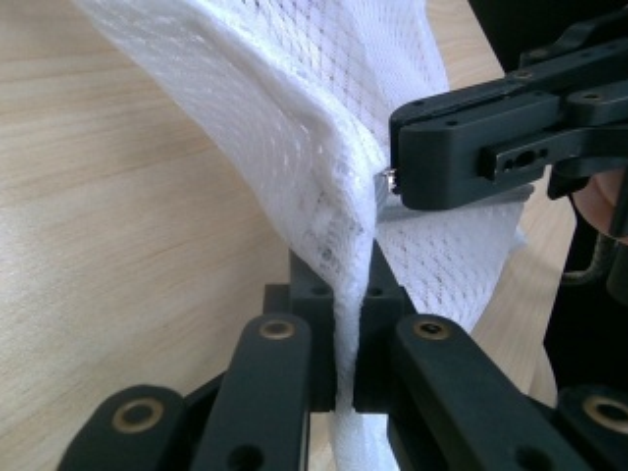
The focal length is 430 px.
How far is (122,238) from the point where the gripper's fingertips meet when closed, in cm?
5.6

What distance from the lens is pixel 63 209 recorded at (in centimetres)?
10.5

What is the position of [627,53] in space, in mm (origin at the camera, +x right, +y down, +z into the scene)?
(90, -53, 128)

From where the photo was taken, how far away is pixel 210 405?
0.066 m

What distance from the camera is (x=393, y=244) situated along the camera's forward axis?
168 mm

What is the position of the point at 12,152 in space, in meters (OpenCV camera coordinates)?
(-0.074, -0.021, 0.100)

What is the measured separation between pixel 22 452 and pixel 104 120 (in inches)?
3.41

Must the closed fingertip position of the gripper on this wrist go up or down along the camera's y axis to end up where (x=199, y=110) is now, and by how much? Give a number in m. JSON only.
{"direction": "up", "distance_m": 0.041}

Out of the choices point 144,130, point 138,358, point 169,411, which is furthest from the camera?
point 144,130

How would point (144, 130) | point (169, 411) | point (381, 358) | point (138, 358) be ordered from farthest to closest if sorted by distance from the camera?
point (144, 130) > point (138, 358) > point (381, 358) > point (169, 411)

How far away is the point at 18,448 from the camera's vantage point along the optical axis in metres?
0.085

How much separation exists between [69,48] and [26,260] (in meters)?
0.065

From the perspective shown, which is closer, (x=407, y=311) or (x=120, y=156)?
(x=407, y=311)

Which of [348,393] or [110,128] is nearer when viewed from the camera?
[348,393]

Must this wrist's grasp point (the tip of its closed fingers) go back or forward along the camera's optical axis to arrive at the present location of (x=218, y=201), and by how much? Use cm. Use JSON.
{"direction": "forward", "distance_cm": 2.8}

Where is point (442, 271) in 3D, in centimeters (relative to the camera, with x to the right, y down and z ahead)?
(5.1, 1.5, 17.4)

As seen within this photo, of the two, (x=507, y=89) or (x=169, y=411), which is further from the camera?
(x=507, y=89)

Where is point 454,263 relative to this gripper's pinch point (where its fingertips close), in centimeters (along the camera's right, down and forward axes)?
(5.4, 0.4, 6.2)

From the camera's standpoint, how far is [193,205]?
0.134m

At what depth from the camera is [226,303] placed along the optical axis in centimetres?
13.2

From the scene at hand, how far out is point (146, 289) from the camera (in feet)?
0.376

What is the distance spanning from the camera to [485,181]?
4.42 inches

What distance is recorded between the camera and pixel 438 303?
17.3 cm

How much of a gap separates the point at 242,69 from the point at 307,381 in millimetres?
69

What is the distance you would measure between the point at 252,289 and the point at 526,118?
0.306ft

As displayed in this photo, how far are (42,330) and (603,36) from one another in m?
0.188
